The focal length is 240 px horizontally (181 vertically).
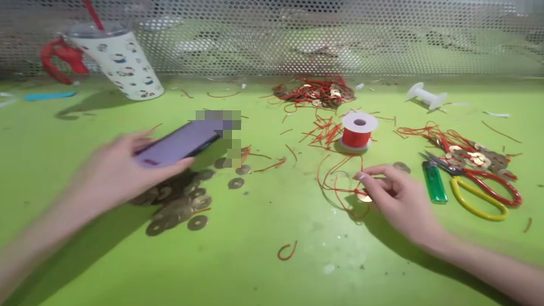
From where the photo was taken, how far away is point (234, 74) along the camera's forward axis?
0.628 meters

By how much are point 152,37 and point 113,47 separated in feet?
1.351

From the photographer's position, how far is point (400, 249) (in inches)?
11.09

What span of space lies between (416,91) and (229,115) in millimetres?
412

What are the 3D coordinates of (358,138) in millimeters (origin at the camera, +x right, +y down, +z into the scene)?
(153, -31, 408)

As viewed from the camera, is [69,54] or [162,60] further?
[162,60]

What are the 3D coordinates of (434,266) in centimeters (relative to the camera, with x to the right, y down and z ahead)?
(17.9, 16.7, 26.2)

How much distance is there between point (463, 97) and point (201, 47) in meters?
0.757

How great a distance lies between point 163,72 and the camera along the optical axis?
0.654 m

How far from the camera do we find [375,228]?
11.88 inches

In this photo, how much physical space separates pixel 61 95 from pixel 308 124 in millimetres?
549

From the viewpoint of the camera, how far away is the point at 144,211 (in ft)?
1.284

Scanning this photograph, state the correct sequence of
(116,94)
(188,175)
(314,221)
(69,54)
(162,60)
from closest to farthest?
(314,221) < (188,175) < (69,54) < (116,94) < (162,60)

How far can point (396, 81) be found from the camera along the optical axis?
22.10 inches

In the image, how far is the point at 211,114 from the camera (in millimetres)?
405

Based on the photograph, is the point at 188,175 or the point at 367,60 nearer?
the point at 188,175

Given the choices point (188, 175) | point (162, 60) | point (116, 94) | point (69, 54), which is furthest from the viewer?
point (162, 60)

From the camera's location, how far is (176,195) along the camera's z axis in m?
0.398

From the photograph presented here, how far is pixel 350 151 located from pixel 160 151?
0.290 m

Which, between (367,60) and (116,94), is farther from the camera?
(367,60)

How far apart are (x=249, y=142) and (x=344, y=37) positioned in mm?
635

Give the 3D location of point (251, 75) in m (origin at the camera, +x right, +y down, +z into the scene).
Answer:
(-0.057, -0.267, 0.619)

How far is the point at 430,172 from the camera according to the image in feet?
1.144
